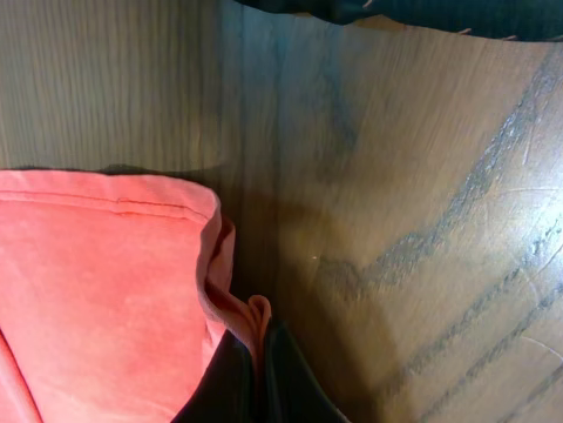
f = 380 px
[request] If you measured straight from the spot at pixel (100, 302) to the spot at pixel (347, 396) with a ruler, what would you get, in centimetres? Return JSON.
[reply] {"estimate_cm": 14.2}
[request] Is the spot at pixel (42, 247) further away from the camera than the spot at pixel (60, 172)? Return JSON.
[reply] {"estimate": true}
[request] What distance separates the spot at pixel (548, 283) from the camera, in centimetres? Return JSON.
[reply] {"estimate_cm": 11.4}
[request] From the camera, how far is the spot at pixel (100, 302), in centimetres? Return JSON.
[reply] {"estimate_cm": 21.0}
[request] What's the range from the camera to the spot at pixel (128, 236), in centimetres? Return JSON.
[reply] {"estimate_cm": 17.9}
